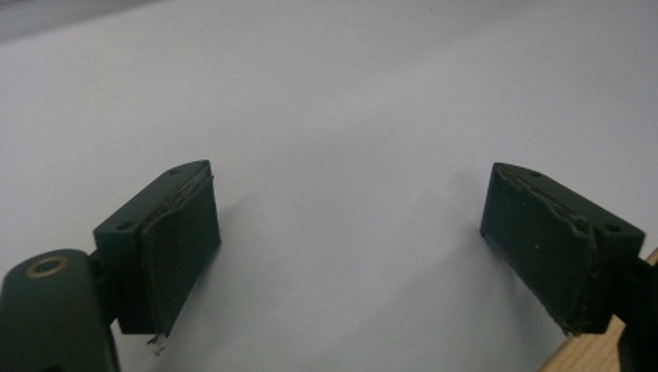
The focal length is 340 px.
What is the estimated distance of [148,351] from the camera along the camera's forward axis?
8.4cm

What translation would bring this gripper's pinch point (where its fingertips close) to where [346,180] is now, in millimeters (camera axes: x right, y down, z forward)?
(-4, -4, 2)

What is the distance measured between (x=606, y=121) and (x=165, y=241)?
16.3cm

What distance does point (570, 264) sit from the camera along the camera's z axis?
65 mm

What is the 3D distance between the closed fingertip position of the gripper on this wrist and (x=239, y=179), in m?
0.040

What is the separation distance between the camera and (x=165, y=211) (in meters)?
0.066

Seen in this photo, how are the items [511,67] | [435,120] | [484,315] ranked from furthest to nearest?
[511,67] > [435,120] > [484,315]

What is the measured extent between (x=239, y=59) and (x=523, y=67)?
0.128m

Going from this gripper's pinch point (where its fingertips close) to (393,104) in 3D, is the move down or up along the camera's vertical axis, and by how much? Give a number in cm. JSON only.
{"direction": "up", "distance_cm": 3.5}

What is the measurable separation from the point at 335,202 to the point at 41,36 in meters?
0.162

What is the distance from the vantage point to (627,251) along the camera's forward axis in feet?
0.197

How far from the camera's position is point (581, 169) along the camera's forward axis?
0.120 m

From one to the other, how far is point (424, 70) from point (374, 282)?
9.9 cm

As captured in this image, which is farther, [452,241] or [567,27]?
[567,27]

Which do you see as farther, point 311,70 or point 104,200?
point 311,70

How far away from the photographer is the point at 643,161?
123 millimetres

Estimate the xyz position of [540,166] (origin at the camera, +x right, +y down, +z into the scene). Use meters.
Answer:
(0.076, -0.007, 0.120)

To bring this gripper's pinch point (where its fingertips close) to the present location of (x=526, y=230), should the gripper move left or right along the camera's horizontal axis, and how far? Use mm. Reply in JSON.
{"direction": "right", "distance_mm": 35}

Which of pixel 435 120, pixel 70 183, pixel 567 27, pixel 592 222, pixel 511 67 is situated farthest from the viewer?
pixel 567 27

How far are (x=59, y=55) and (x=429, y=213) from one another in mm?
170

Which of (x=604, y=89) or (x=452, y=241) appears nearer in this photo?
(x=452, y=241)

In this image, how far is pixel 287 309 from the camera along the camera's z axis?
3.55 inches

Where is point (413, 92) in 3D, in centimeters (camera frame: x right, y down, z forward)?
(3.5, -3.9, 14.0)

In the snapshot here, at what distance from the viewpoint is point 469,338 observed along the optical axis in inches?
3.43

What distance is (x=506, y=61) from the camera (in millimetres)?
154

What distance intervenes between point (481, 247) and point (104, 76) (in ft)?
0.524

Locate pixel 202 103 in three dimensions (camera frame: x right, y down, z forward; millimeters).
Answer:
(-50, -33, 133)
